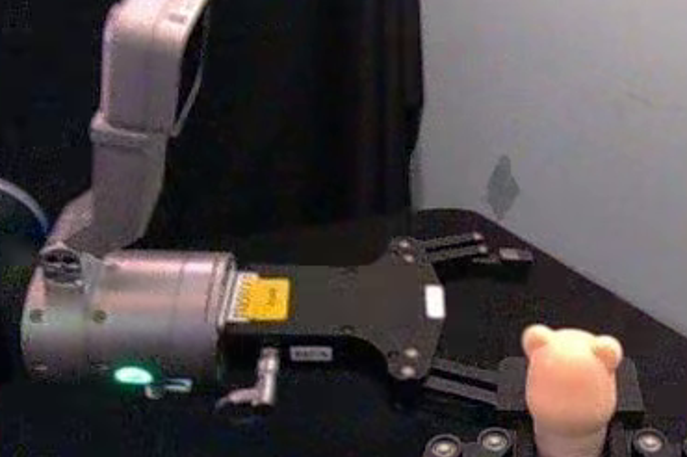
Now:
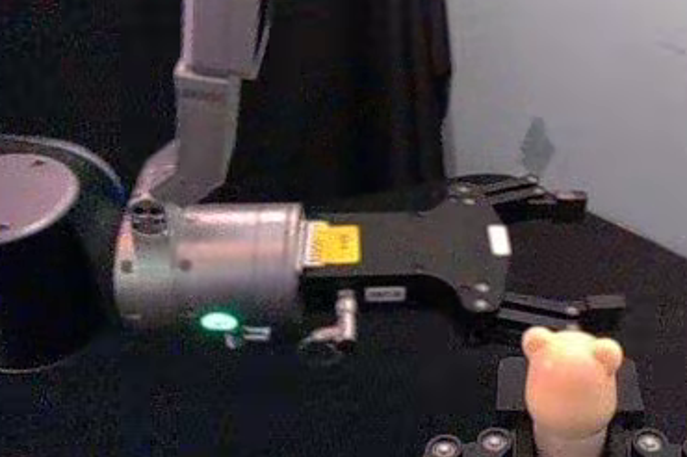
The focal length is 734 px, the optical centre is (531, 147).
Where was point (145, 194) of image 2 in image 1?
[59, 242]
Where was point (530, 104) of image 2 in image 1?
[498, 143]
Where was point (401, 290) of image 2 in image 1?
[328, 351]
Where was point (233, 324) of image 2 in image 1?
[147, 378]
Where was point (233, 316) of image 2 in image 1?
[147, 371]
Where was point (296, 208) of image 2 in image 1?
[223, 260]
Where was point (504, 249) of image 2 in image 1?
[438, 312]
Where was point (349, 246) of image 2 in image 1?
[278, 301]
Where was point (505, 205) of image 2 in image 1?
[447, 262]
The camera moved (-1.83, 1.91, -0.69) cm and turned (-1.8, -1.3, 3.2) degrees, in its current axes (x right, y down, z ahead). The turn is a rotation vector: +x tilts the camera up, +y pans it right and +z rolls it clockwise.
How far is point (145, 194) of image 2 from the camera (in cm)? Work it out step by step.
In image 1: (59, 242)
Lens distortion: small
Corrected for the turn = (59, 242) rotated by (1.8, 1.3, -3.2) degrees = (89, 243)
Parallax in x = 89 − 145 = -56 px
Pixels from centre = 89 − 531 = -442 px
Depth = (focal length × move right − pixels from centre × move ahead) / parallax = (734 × (-1.83) − (-442) × (-0.69)) / (-56) = (-1343.22 − 304.98) / (-56) = -1648.2 / (-56) = 29.4 cm
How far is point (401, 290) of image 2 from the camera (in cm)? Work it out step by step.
In image 1: (328, 351)
Lens distortion: small
Corrected for the turn = (328, 351) rotated by (1.8, 1.3, -3.2) degrees = (358, 336)
Parallax in y = 336 − 290 = 46 px
Pixels from centre = 336 − 147 = 189 px
Depth = (focal length × move down − pixels from centre × move ahead) / parallax = (734 × 1.91 − 189 × (-0.69)) / 46 = (1401.94 − (-130.41)) / 46 = 1532.35 / 46 = 33.3 cm
